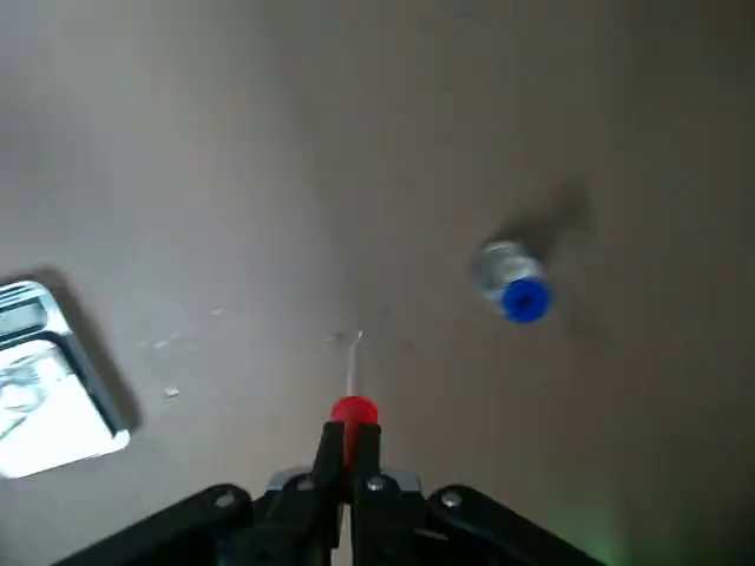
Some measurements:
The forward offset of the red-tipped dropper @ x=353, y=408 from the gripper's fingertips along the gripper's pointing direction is 0.8 centimetres.
